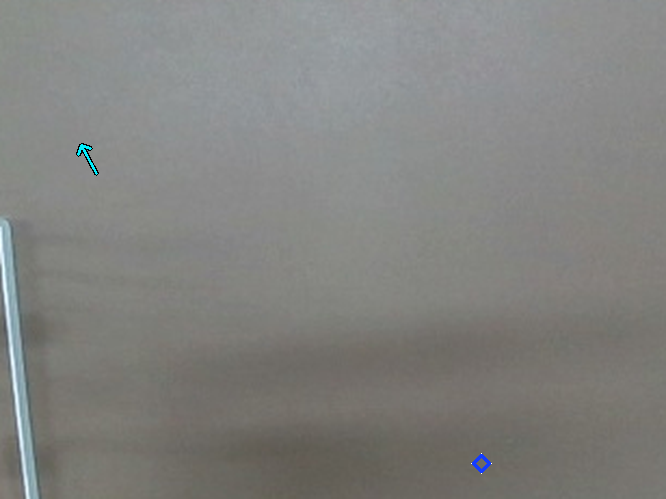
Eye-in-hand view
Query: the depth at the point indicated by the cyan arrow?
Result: around 53 centimetres
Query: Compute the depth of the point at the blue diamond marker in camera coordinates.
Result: around 55 centimetres
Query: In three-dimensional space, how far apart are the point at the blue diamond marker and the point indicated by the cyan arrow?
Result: around 33 centimetres
